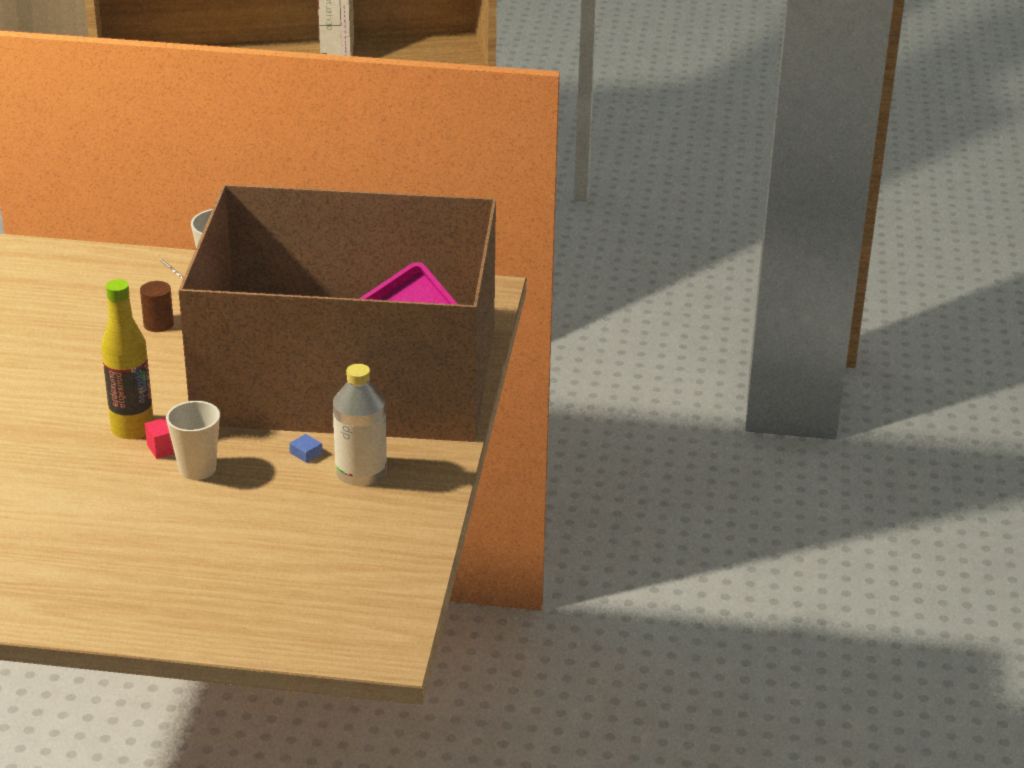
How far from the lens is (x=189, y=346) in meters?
2.73

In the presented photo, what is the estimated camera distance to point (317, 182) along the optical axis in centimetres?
344.2

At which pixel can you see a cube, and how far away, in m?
(159, 438), 2.717 m

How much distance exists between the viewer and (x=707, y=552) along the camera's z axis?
4065 mm

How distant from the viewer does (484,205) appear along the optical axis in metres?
2.91

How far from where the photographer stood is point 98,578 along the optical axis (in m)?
2.52

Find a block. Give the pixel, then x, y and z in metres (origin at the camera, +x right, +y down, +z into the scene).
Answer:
(305, 448), at (-0.281, 0.088, 2.728)

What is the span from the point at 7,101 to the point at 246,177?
0.43 m

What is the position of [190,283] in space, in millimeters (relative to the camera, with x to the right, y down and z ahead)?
(-438, -137, 2730)

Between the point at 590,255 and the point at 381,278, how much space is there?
6.896ft

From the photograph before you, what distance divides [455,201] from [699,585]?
1340 millimetres

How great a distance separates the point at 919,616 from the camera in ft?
12.83

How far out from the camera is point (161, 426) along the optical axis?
2.73 metres

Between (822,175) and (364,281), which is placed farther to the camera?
(822,175)

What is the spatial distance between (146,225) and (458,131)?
603 millimetres

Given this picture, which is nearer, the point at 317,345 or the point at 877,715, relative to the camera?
the point at 317,345

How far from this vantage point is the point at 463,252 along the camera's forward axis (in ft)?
9.69

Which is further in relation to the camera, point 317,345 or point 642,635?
point 642,635

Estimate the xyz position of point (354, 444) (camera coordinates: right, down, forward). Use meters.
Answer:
(-0.208, 0.080, 2.651)
